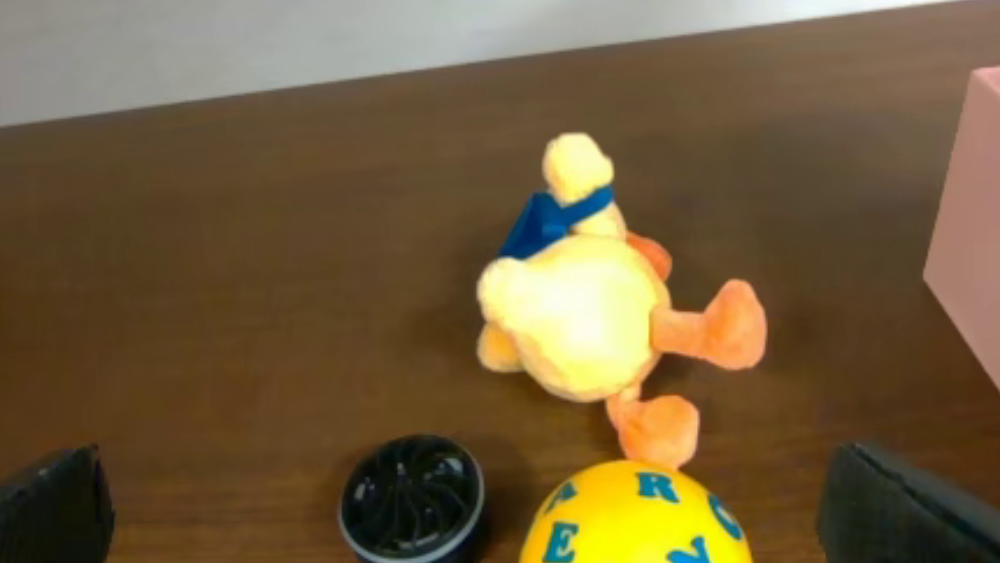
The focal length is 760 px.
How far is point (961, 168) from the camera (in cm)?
30.6
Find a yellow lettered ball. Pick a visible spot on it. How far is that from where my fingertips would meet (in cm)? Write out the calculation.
Where the fingertips would meet: at (462, 486), depth ≈ 9.5 cm
Yellow lettered ball: at (636, 557), depth ≈ 20.6 cm
Ahead = object depth - fingertip depth = 20.6 - 9.5 = 11.1 cm
Right of the fingertips ≈ 4.6 cm
Down from the fingertips ≈ 5.9 cm
Straight-line distance = √(ahead² + right² + down²) = √(11.1² + 4.6² + 5.9²) = 13.4 cm
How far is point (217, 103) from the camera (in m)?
0.641
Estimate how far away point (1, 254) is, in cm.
49.3
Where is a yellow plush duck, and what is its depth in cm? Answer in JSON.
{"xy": [584, 324], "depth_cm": 28.5}
